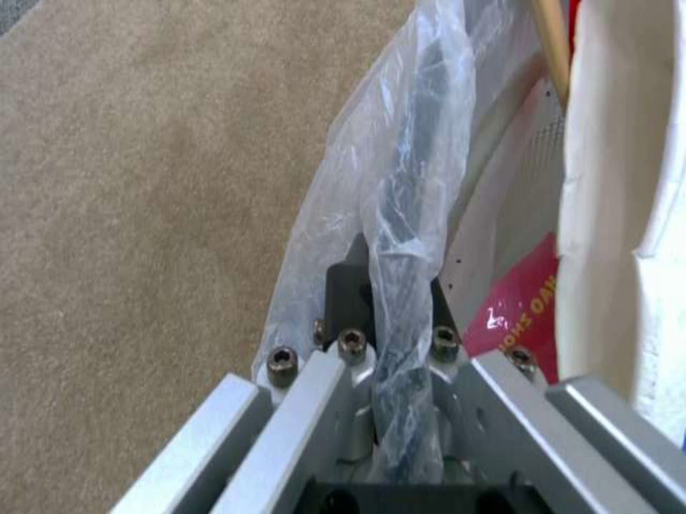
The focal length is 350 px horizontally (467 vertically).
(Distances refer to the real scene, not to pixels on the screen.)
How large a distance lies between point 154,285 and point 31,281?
0.12m

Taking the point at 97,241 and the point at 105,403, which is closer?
the point at 105,403

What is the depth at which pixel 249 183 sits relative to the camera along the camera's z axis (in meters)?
0.41

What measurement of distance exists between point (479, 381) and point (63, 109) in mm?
497

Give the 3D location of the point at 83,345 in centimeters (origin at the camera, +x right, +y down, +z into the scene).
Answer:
(-25.0, 6.1, 33.2)

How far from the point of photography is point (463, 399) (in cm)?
9.1

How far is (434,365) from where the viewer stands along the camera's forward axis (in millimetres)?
99

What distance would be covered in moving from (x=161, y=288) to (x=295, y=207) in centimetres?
15.7

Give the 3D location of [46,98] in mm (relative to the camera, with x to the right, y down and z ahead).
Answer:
(-341, -140, 396)

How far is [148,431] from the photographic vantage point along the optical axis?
32.1cm

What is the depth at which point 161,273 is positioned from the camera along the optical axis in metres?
0.36

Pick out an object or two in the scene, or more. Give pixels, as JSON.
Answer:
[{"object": "white slipper", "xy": [621, 214]}, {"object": "wooden stick", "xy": [552, 43]}, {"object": "crinkled plastic liner", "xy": [399, 179]}]

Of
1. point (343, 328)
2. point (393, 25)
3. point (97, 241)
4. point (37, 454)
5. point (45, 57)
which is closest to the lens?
point (343, 328)

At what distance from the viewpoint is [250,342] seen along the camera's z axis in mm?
358

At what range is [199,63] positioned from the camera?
1.454 feet

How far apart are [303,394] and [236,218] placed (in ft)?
1.11

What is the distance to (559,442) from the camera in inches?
2.57

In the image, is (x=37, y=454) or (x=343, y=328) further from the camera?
(x=37, y=454)
